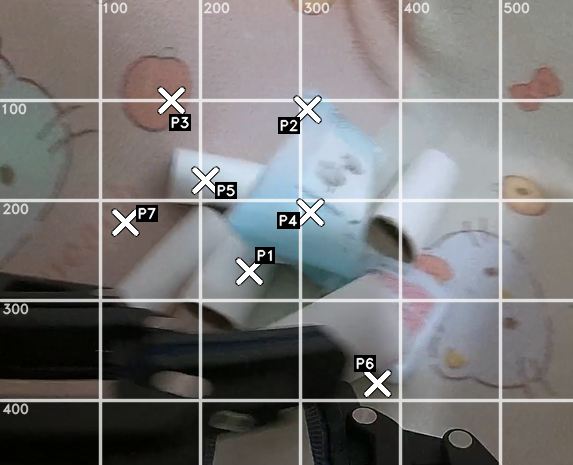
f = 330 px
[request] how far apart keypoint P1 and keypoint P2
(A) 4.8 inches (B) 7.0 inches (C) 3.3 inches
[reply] B
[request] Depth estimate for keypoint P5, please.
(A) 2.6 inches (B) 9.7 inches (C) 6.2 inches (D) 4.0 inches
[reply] B
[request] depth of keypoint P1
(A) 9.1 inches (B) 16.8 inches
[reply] A
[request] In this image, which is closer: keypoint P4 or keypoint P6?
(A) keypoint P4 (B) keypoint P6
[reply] B
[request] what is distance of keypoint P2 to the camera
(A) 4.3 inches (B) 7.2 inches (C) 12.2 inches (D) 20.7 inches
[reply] C
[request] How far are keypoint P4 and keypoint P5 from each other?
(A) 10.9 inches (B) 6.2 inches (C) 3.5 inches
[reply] C
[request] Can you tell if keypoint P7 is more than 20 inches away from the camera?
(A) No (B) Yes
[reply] A
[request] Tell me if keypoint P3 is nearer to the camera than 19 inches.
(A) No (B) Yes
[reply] B
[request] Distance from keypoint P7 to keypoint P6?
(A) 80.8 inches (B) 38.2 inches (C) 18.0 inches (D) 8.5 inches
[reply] D
